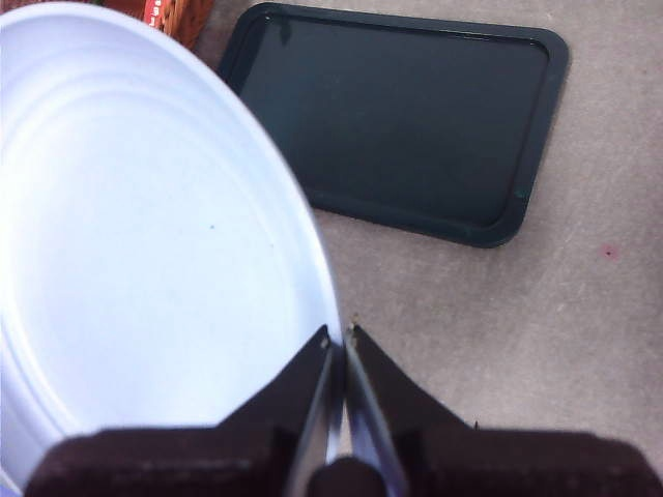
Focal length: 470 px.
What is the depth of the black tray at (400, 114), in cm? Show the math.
True size ≈ 27.0 cm
Opposite edges: (218, 69), (544, 146)
Apparent size = sqrt((544 - 218)^2 + (146 - 69)^2) = 335 px
Distance from the camera = focal length * true size / apparent size = 470 * 27.0 / 335 = 37.9 cm
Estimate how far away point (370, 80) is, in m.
0.364
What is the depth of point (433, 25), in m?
0.359
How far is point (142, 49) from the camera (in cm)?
13.5
